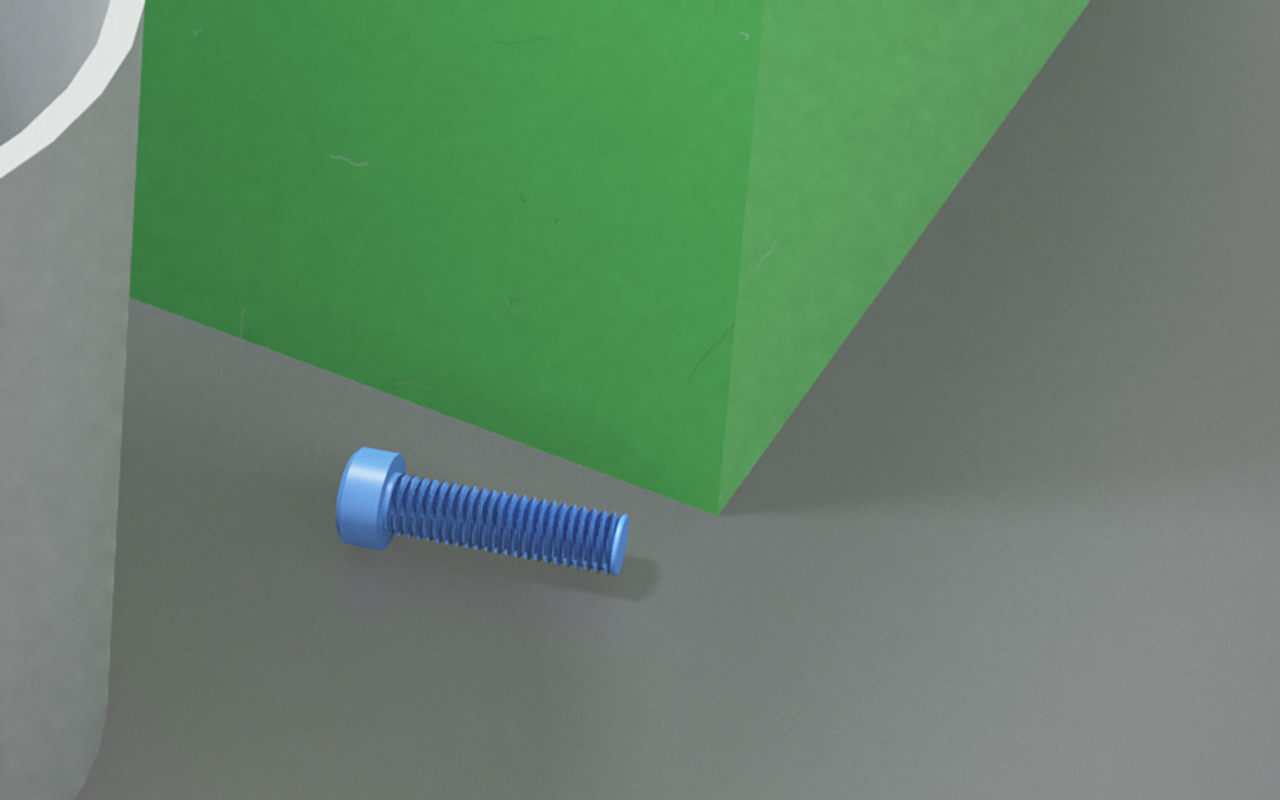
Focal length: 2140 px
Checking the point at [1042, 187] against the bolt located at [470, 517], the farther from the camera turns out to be the point at [1042, 187].
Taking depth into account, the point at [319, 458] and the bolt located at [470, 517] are 0.030 metres apart.
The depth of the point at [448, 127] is 0.262 metres.
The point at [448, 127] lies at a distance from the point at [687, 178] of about 0.033 metres.
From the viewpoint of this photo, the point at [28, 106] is 0.224 metres away.
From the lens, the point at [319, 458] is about 0.284 metres away.
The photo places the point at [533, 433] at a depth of 0.286 metres.
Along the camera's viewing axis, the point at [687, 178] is 0.250 metres out.
